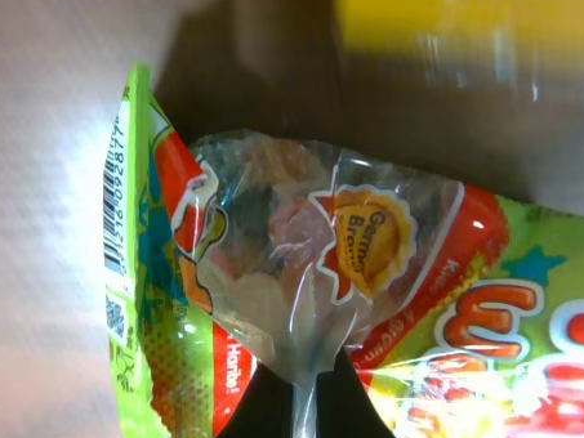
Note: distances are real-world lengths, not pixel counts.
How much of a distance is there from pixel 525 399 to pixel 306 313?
63 millimetres

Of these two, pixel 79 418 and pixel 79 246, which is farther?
pixel 79 418

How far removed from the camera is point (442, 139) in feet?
0.296

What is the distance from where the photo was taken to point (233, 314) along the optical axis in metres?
0.083

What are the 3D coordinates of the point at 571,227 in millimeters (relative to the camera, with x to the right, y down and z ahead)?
(63, 2, 93)

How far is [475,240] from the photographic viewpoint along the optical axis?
90mm

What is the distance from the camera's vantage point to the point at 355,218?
0.280 feet

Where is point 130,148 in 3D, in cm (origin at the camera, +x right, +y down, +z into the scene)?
(-2.9, -1.3, 7.6)

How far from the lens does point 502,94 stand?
0.086 m

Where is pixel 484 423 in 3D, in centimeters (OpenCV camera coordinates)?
(4.9, 5.2, 10.5)

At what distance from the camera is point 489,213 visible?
0.090 metres

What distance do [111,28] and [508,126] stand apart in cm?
8.3

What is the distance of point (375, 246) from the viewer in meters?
0.088

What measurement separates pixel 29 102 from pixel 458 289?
99mm

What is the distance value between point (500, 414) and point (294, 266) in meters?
0.068

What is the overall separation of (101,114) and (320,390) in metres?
0.069

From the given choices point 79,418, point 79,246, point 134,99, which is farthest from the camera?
point 79,418

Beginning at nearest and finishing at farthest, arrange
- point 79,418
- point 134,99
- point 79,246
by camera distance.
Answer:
1. point 134,99
2. point 79,246
3. point 79,418

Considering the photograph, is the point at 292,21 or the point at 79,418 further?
the point at 79,418

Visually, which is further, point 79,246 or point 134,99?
point 79,246

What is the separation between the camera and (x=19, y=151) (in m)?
0.090

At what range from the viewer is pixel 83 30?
79 millimetres

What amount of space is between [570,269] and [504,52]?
0.050 metres
